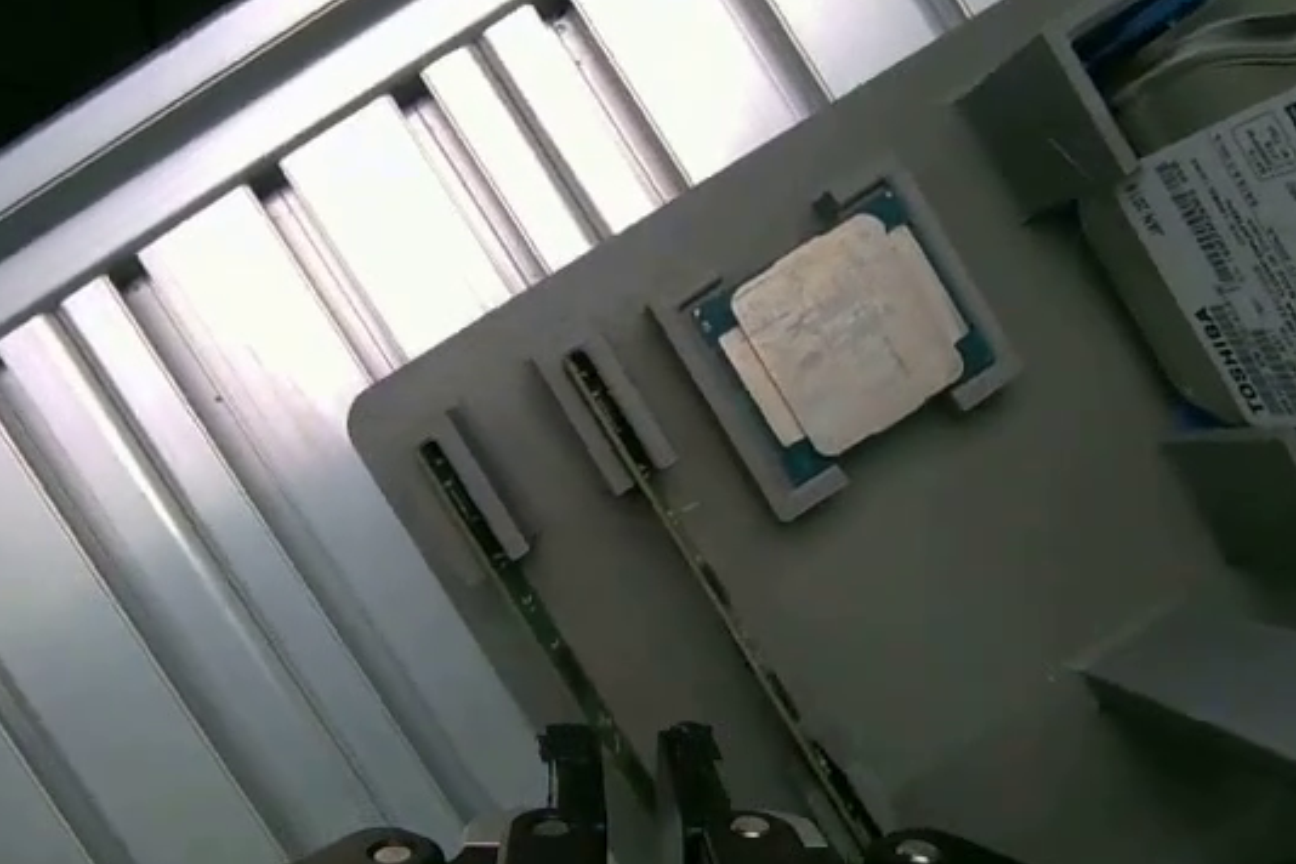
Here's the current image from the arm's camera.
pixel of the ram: (702, 576)
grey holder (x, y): (1010, 571)
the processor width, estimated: 52 mm
